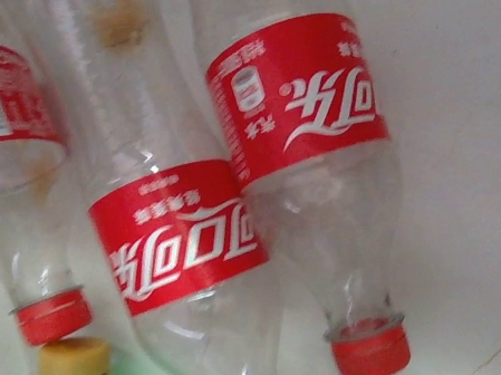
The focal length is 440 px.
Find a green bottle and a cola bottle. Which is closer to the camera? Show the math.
Green bottle: pixel (71, 359), depth ≈ 19.1 cm
Cola bottle: pixel (279, 50), depth ≈ 14.1 cm
Comparison: 14.1 < 19.1
Closer to the camera: cola bottle
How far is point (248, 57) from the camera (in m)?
0.14
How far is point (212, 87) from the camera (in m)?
0.16
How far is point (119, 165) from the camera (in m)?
0.16
